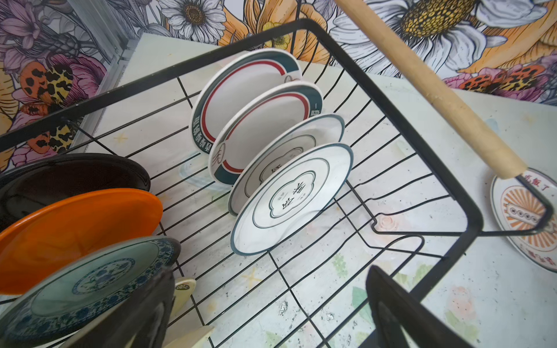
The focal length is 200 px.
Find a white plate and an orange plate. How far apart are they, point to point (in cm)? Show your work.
White plate: at (302, 186), depth ≈ 24.8 cm
Orange plate: at (113, 208), depth ≈ 23.3 cm
Difference across the image ≈ 22.9 cm
Depth difference = 24.8 − 23.3 = 1.5 cm
Straight-line distance = √(difference across the image² + depth difference²) = √(22.9² + 1.5²) = 22.9 cm
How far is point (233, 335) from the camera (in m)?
0.26
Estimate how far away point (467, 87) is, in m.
0.48
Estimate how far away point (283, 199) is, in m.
0.24
